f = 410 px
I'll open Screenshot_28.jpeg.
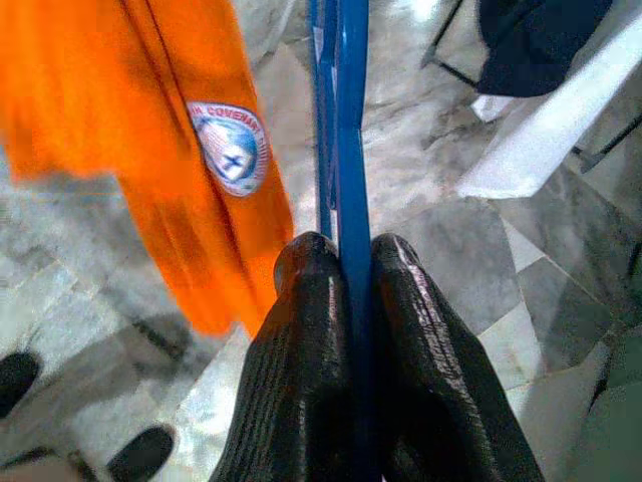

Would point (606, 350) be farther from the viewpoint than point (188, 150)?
Yes.
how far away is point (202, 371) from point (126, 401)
About 5.0 in.
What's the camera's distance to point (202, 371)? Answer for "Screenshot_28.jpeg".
About 28.2 in.
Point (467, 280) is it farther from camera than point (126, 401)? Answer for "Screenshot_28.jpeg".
Yes.
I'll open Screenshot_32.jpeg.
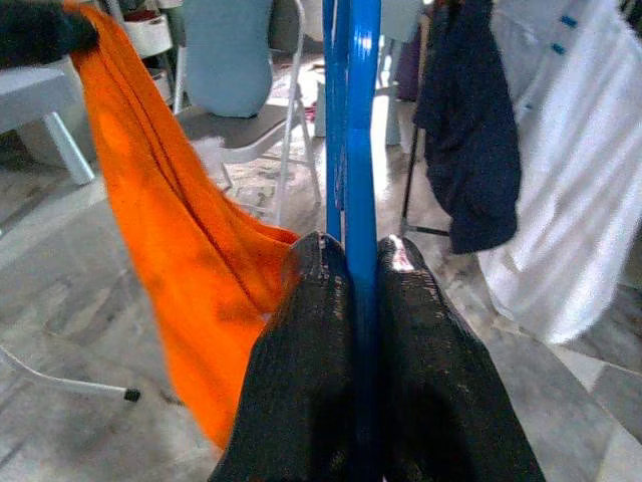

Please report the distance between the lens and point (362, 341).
About 2.9 in.
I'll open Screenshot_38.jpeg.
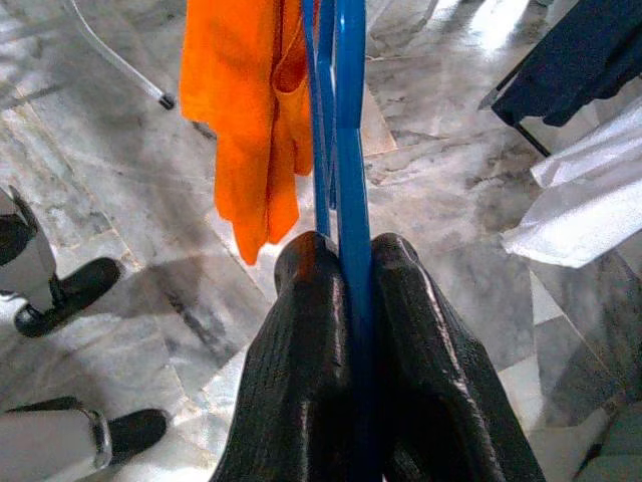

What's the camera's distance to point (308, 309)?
About 2.5 in.
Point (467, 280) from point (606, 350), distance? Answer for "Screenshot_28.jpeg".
About 13.4 in.
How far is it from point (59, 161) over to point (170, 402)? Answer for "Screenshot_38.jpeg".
About 20.8 in.
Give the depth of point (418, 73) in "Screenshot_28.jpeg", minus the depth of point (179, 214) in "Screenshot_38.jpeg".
11.1 in.
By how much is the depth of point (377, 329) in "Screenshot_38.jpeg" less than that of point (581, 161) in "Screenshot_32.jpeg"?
22.5 in.
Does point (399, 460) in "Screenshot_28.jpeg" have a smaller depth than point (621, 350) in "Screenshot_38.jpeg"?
Yes.
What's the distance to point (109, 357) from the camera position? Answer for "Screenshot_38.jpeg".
About 28.1 in.
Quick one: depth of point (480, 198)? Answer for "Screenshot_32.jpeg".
About 26.9 in.
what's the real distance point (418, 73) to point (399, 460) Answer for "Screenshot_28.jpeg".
About 46.7 in.
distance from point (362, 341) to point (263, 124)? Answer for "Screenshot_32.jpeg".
About 42.9 in.
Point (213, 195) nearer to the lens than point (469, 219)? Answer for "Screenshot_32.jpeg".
Yes.
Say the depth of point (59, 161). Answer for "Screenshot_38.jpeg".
About 32.1 in.
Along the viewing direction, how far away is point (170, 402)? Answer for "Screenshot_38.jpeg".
About 28.1 in.
